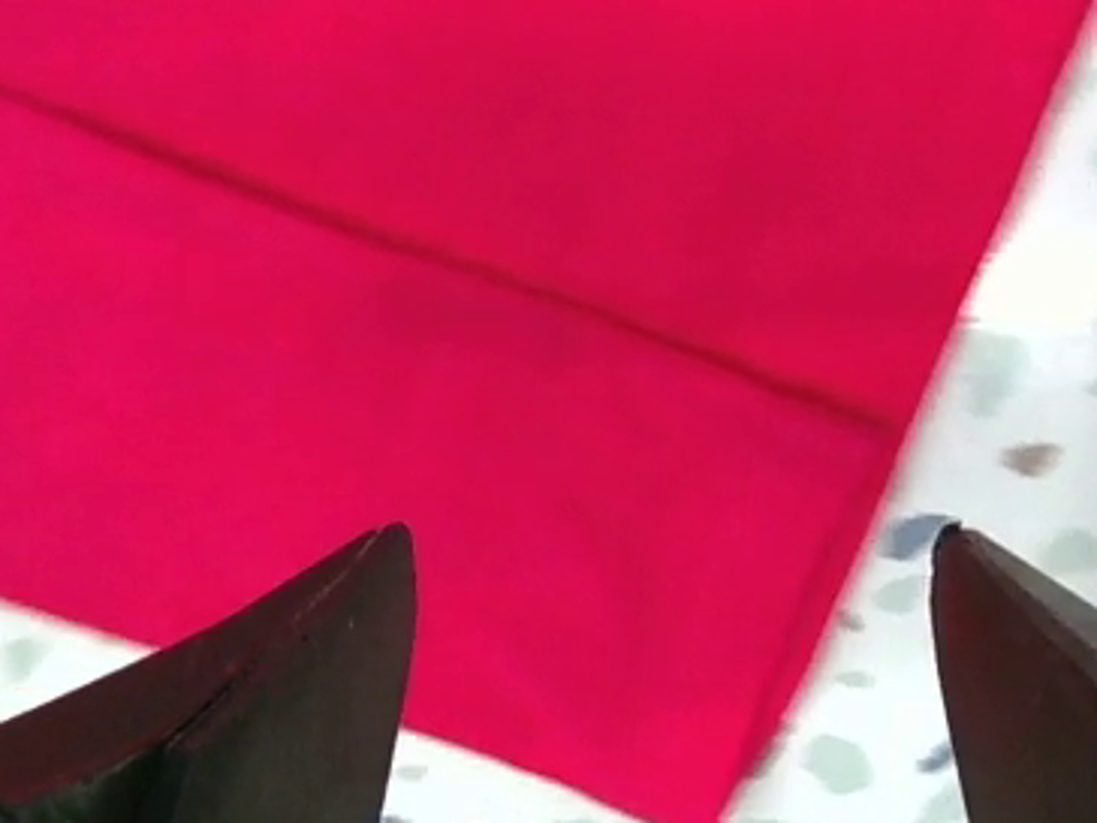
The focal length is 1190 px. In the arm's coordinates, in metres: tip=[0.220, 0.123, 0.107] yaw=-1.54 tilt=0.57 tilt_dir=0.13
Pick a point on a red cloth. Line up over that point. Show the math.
Red cloth: at (278, 113)
Spot straight below the gripper: (703, 357)
Offset right in the picture ≈ -0.082 m
Offset up in the picture ≈ 0.049 m
Picture right, in the arm's axes = (cos(yaw), sin(yaw)) = (cos(-1.54), sin(-1.54)) = (0.031, -1.000)
Picture up, in the arm's axes = (-sin(yaw), cos(yaw)) = (1.000, 0.031)
Move = offset right × picture right + offset up × picture up = -0.082 × (0.031, -1.000) + 0.049 × (1.000, 0.031) = (0.046, 0.084) m
New position = tip + move = (0.220, 0.123) + (0.046, 0.084) = (0.266, 0.207) m
Distance to move = √(0.046² + 0.084²) = 0.096 m
Lined up before moving (within 0.02 m)? 0.096 ≥ 0.02, so no
